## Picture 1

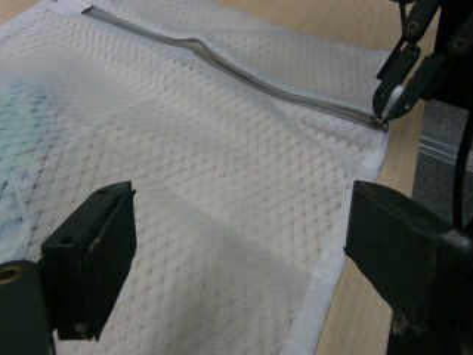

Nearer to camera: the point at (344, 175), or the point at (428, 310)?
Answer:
the point at (428, 310)
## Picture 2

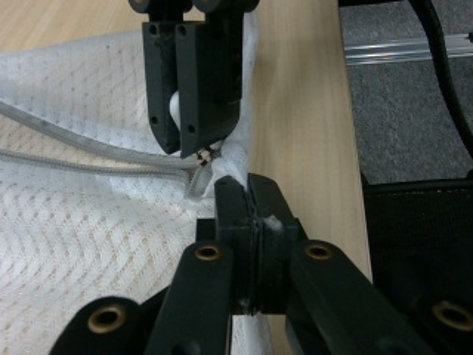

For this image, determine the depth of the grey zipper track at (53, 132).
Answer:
roughly 153 millimeters
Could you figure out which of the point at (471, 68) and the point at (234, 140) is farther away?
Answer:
the point at (471, 68)
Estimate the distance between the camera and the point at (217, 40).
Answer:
roughly 86 millimeters
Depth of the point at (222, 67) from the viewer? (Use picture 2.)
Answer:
roughly 91 millimeters
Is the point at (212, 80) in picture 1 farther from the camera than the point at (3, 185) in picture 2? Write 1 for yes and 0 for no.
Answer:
1
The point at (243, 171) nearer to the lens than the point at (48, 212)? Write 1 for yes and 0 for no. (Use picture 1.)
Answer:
0
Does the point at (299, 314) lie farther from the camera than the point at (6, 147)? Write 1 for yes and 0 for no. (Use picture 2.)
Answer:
0
